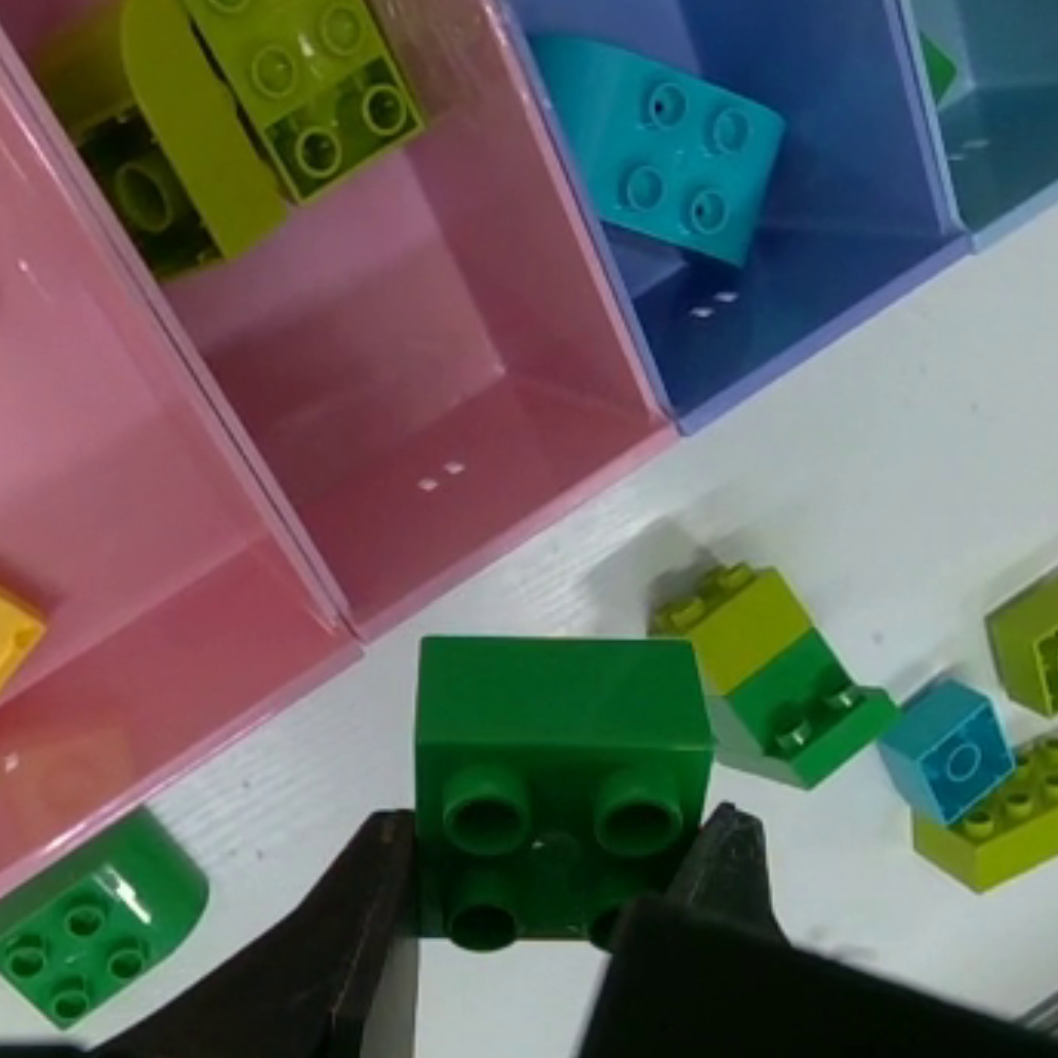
If the dark green lego located at column 561, row 748 tows the curved green brick located at column 1053, row 638 behind it, which way is the pair heading in the image, left or right?
(A) left (B) right
A
To push the dark green lego located at column 561, row 748 away from the cyan lego located at column 948, row 755, should I put my hand on the left or right side of the dark green lego located at column 561, row 748, as seen from the camera?
(A) right (B) left
A
Does hugging the left side of the frame give less or more clearance from the cyan lego located at column 948, row 755 than hugging the right side?
(A) more (B) less
A
If they were matching objects, which would take up more pixels in this wrist-camera shot, the dark green lego located at column 561, row 748 or the curved green brick located at column 1053, row 638?
(A) the curved green brick (B) the dark green lego
B
